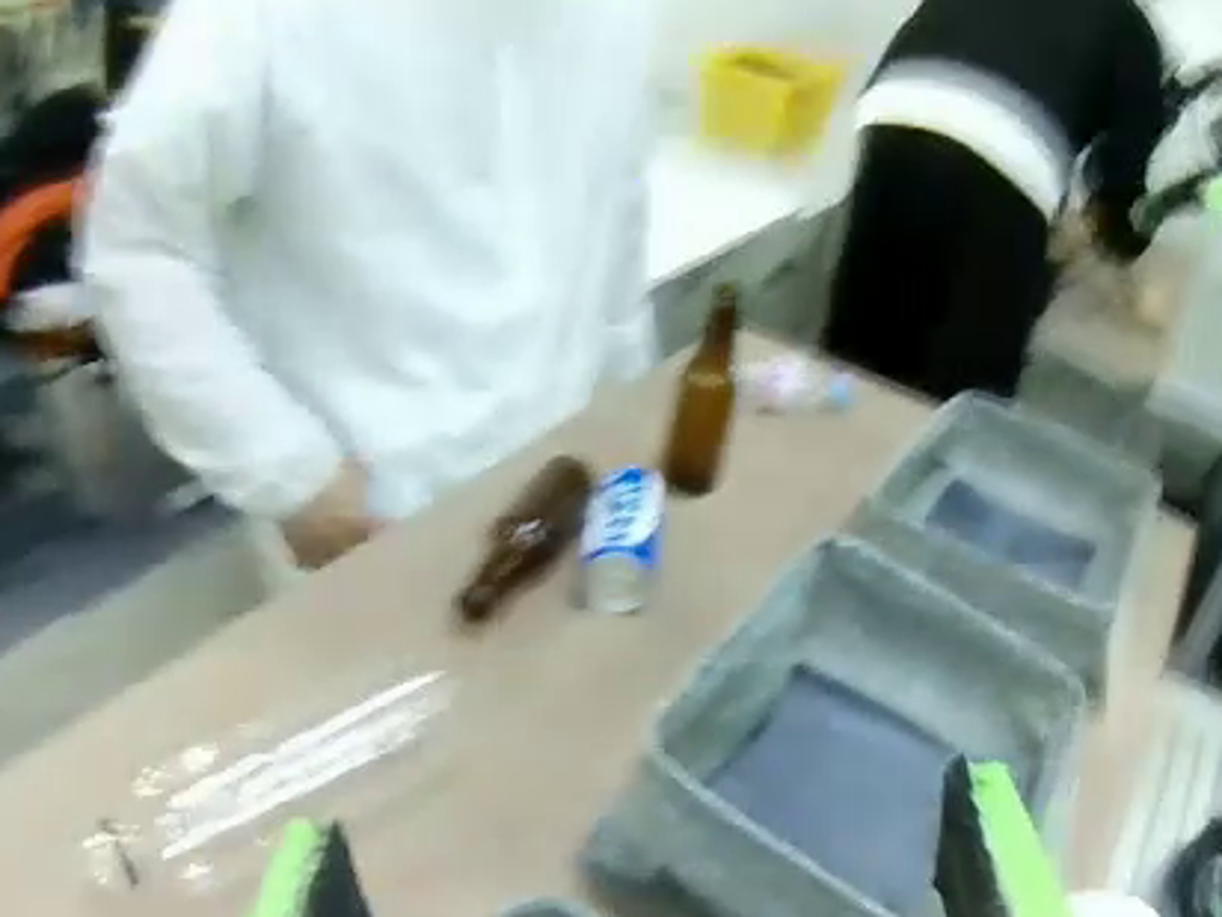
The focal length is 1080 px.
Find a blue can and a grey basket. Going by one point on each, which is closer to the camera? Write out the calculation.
Blue can: pixel (624, 544), depth: about 79.5 cm
Grey basket: pixel (716, 844), depth: about 52.7 cm
Comparison: 52.7 < 79.5
Answer: grey basket
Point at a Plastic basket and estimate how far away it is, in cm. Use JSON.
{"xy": [766, 99], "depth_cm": 203.7}
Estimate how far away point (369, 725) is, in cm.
67.8
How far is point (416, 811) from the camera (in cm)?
63.0
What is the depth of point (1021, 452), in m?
1.011
